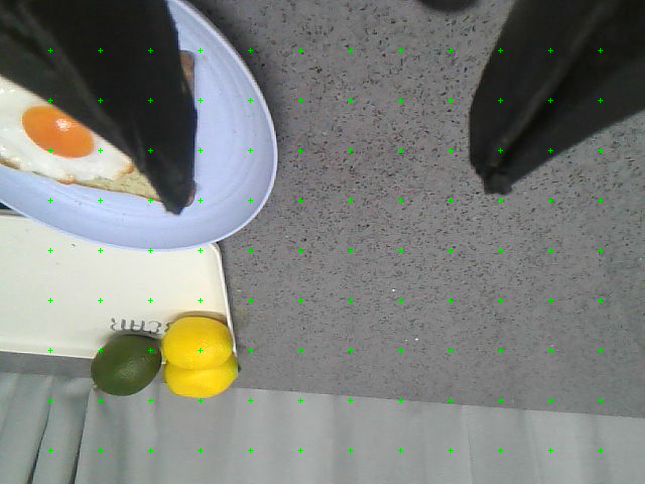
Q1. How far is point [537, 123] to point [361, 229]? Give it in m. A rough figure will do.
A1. Roughly 0.33 m.

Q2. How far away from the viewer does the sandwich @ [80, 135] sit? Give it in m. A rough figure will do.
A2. Roughly 0.30 m.

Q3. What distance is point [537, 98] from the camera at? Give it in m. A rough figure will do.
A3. Roughly 0.08 m.

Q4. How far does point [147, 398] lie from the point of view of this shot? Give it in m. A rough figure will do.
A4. Roughly 0.70 m.

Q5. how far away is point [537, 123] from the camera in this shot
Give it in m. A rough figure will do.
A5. Roughly 0.08 m.

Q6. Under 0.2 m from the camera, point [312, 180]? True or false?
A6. False.

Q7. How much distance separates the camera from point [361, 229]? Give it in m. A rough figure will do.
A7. Roughly 0.41 m.

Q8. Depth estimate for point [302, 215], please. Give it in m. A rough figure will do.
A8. Roughly 0.40 m.

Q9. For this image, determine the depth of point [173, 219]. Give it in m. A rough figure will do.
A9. Roughly 0.39 m.

